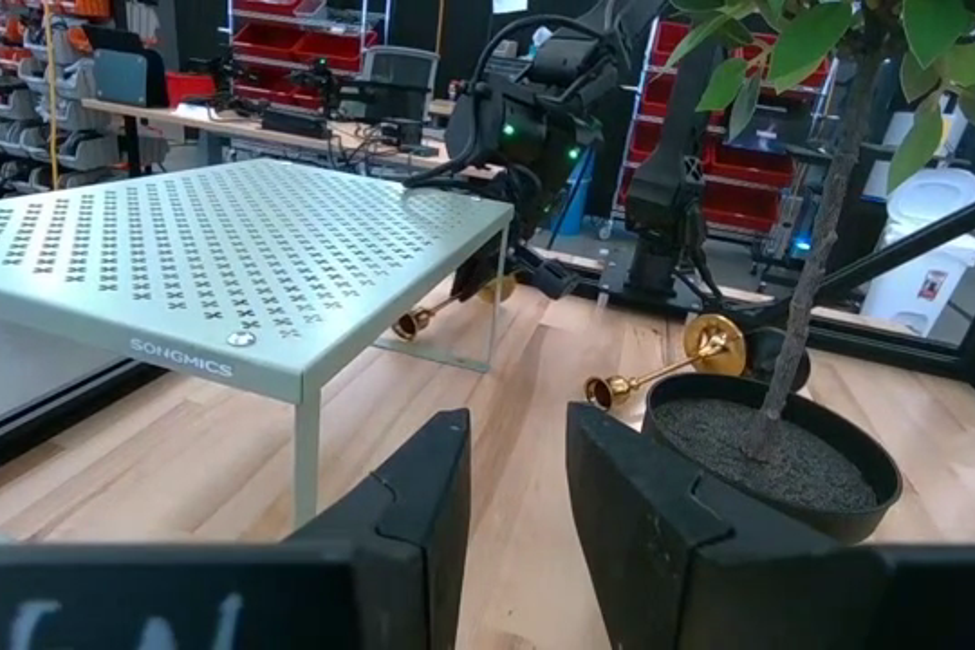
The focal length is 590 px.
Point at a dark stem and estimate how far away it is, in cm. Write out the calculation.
Location: (854, 118)
Endpoints: (755, 459), (878, 47)
Span in the image = √((878 − 755)² + (459 − 47)²) = 430 px
True span ≈ 19.0 cm
Depth = focal length × true span ÷ span in the image = 590 × 19.0 ÷ 430 = 26.1 cm
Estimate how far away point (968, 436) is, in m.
0.534
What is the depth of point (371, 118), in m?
2.896
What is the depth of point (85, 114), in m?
2.419
